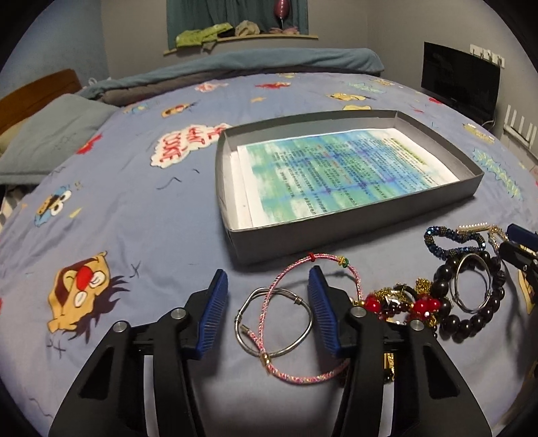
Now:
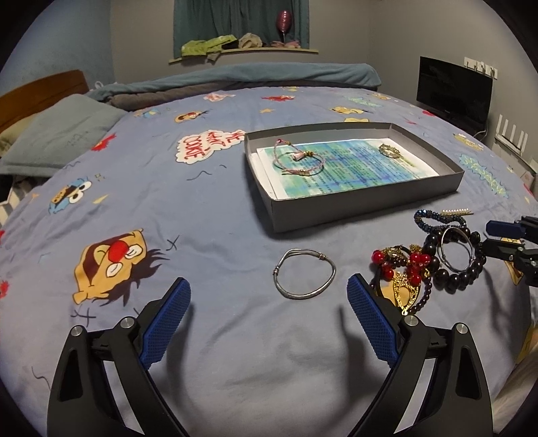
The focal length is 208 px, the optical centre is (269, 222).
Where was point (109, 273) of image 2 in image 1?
[77, 302]
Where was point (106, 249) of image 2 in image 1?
[74, 275]
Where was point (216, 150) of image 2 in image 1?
[192, 149]
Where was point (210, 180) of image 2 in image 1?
[180, 189]
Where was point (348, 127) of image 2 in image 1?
[347, 116]
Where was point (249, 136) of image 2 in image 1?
[228, 132]
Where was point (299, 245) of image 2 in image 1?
[270, 282]
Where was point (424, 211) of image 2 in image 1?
[437, 228]
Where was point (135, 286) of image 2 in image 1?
[93, 324]
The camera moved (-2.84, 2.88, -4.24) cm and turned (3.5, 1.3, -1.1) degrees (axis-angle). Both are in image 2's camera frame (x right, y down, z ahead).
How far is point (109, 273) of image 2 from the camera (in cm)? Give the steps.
Same point in image 1: (77, 302)
Lens distortion: too large to triangulate
Depth ≈ 15.0 cm
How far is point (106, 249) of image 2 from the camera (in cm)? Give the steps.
Same point in image 1: (74, 275)
Lens distortion: too large to triangulate
Depth ≈ 16.9 cm
